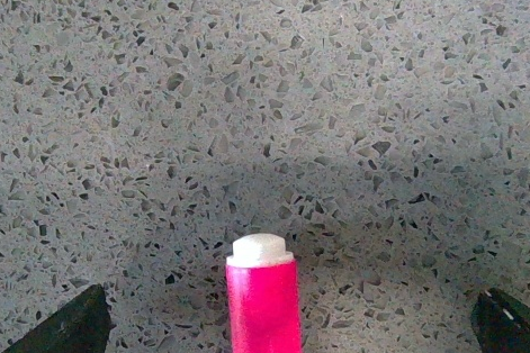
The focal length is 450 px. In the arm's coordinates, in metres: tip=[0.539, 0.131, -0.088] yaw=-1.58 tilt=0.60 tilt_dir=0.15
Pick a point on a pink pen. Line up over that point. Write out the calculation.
Pink pen: pixel (260, 268)
Going straight down, the gripper lands at: (281, 300)
Gap right in the image: about -0.004 m
Gap up in the image: about 0.008 m
Image right, in the arm's axes = (cos(yaw), sin(yaw)) = (cos(-1.58), sin(-1.58)) = (-0.009, -1.000)
Image up, in the arm's axes = (-sin(yaw), cos(yaw)) = (1.000, -0.009)
Move = gap right * image right + gap up * image up = -0.004 * (-0.009, -1.000) + 0.008 * (1.000, -0.009) = (0.008, 0.004) m
New position = tip + move = (0.539, 0.131) + (0.008, 0.004) = (0.547, 0.135) m
Length of the move = sqrt(0.008^2 + 0.004^2) = 0.009 m
Already lined up (within 0.02 m)? 0.009 < 0.02, so yes
